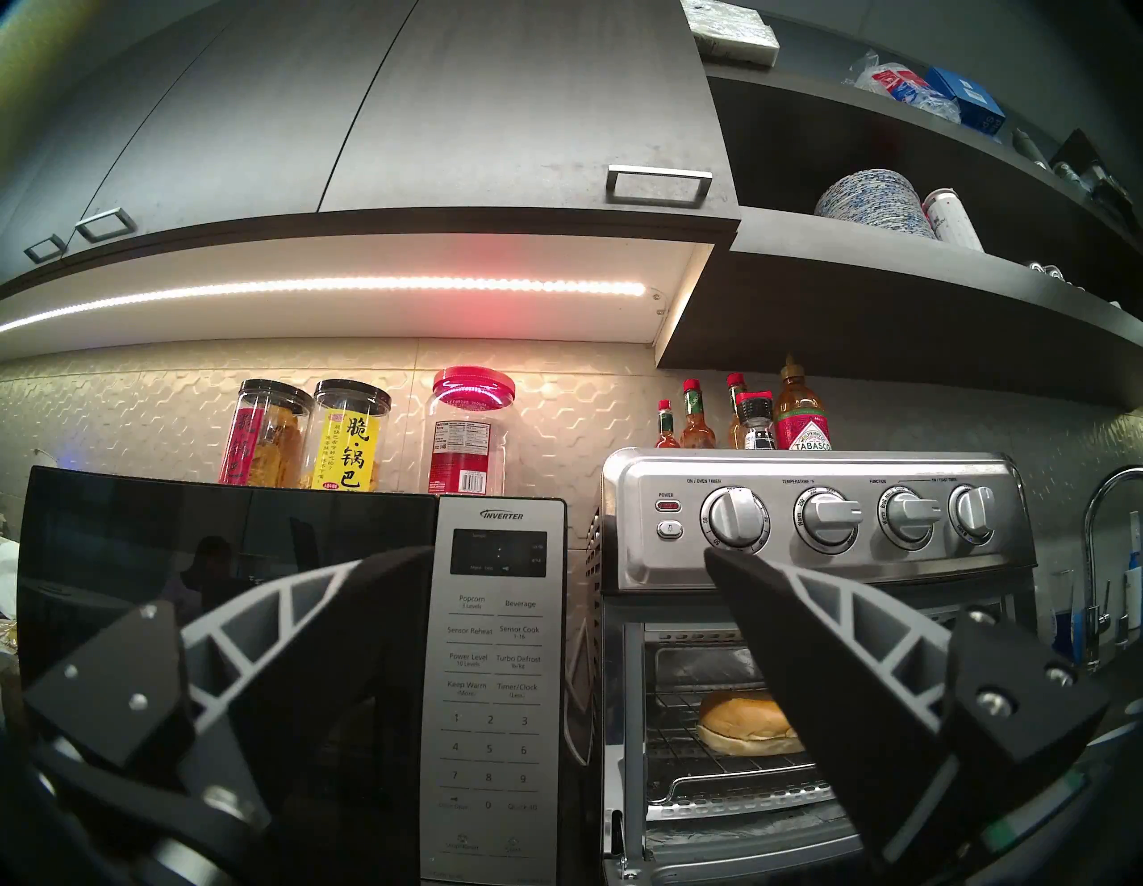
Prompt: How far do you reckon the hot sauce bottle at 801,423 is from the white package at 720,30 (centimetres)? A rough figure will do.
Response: It comes to 66 cm.

